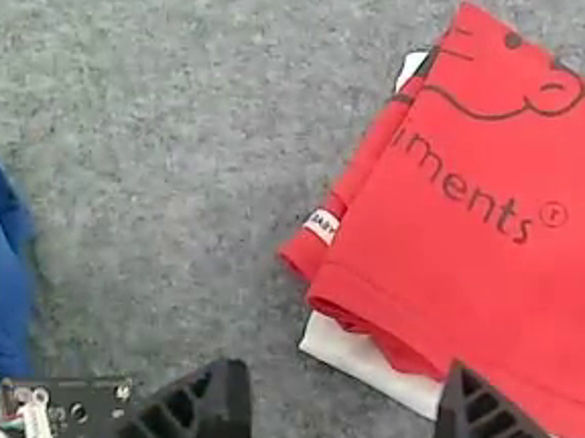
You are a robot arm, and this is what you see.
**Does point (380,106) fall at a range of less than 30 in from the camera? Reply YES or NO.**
YES

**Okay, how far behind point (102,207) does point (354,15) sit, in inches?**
3.3 in

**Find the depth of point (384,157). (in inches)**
14.7 in

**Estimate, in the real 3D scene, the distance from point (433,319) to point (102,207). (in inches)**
5.5 in

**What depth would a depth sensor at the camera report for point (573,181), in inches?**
15.5 in

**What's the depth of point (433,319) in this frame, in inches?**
13.6 in

